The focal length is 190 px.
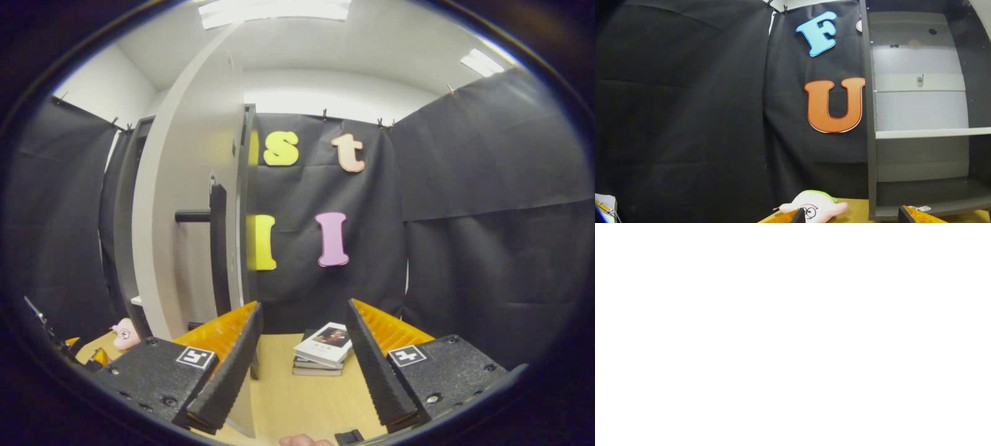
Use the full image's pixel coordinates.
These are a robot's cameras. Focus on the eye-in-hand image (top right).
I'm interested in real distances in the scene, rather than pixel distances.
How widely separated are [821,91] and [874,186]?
2.034 feet

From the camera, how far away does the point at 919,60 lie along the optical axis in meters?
0.535

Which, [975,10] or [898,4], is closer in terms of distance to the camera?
[975,10]

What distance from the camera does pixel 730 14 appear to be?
0.887 metres

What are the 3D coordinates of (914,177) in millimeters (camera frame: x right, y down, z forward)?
(370, 237, 450)

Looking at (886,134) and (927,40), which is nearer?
(886,134)

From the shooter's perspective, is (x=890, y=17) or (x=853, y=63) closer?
(x=890, y=17)

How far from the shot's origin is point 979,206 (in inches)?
7.00

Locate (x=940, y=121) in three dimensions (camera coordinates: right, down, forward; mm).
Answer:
(478, 27, 461)

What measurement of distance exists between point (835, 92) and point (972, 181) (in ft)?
2.299

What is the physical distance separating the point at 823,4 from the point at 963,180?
134.5 cm

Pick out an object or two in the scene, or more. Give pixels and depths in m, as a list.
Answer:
- dark cabinet [931, 93]: 0.483 m

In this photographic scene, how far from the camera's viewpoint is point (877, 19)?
64.2 cm

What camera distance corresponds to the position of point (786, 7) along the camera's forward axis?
3.807ft

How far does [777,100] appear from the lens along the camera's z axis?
0.950m

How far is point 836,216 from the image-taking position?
0.519 meters

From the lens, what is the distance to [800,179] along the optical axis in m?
0.864

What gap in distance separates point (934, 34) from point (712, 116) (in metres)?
1.021
